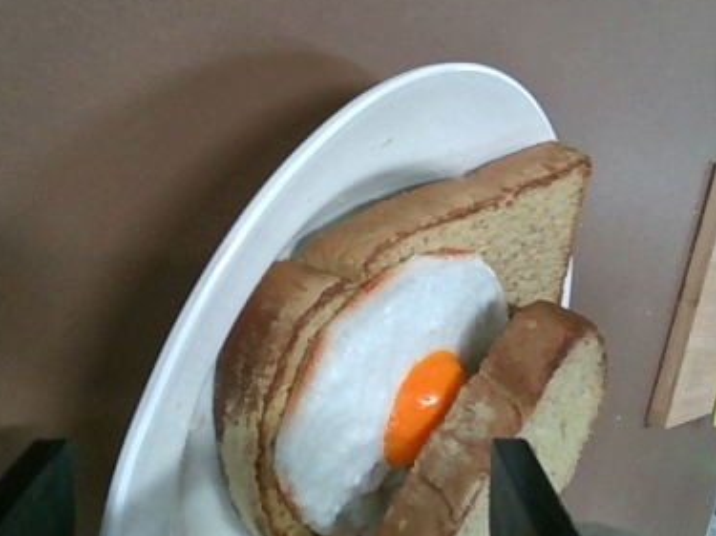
What is the lateral distance, with direction, from the gripper tips to the fried egg at x=380, y=380 (centimeters)?
Answer: 2.4 cm right, more or less.
The fried egg at x=380, y=380 — how far ahead of the fingertips along the approach axis (centimeters)?
Answer: Around 3.1 cm to go.
